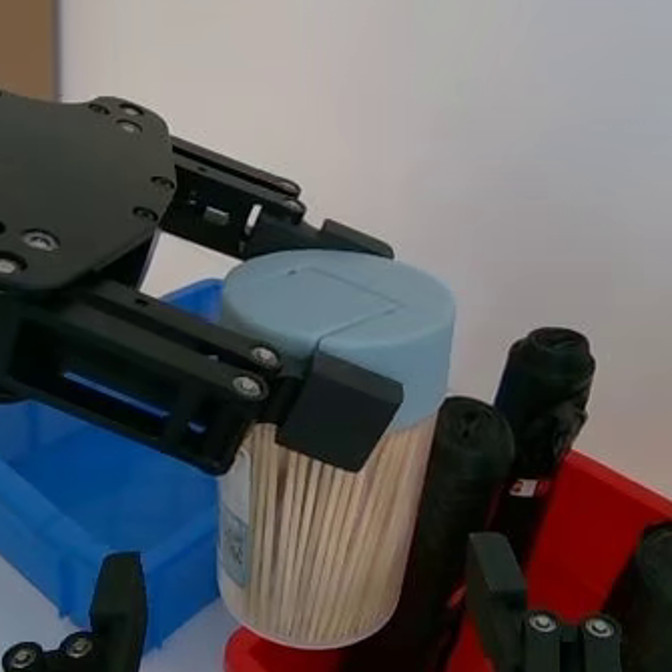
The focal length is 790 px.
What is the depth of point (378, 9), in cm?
55.8
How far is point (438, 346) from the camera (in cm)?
15.6
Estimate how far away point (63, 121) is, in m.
0.17
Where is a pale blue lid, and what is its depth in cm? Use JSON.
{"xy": [364, 309], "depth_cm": 15.7}
